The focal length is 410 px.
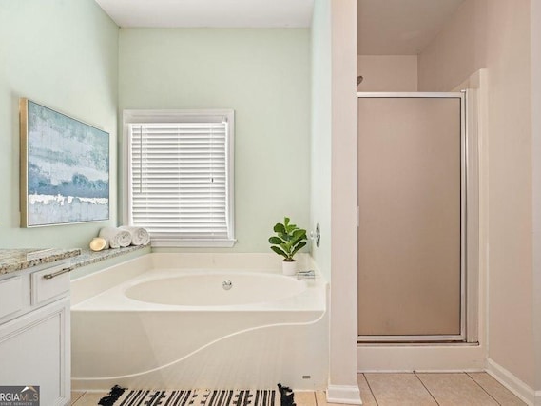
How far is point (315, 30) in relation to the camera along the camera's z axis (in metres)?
3.07

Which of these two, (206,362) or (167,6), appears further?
(167,6)

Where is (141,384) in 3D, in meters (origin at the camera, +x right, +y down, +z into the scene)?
(-0.71, 0.99, 2.29)

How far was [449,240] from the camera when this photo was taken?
2685 mm

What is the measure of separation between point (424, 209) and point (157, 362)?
1871mm

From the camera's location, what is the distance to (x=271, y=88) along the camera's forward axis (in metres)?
3.50

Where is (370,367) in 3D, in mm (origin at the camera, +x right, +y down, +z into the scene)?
(619, 1019, 2552)

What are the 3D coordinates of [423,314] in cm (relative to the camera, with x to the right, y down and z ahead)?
(100, 73, 268)

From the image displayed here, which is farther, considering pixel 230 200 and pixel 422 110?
pixel 230 200

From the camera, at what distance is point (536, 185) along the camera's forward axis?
81.0 inches

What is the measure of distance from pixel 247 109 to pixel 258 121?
130mm

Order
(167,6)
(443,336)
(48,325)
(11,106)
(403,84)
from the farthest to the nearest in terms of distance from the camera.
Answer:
(403,84)
(167,6)
(443,336)
(11,106)
(48,325)

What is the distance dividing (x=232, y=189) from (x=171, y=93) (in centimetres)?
95

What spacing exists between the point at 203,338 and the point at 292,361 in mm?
499

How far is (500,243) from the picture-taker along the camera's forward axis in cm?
239

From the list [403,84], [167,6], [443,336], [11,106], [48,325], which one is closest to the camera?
[48,325]

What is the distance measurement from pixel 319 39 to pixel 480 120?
3.84ft

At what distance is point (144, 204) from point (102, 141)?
2.12 feet

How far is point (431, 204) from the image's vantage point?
2.69 m

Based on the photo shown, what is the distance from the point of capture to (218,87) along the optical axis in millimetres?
3500

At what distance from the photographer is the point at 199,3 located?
3100 mm

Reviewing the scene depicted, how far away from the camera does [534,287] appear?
2065 millimetres
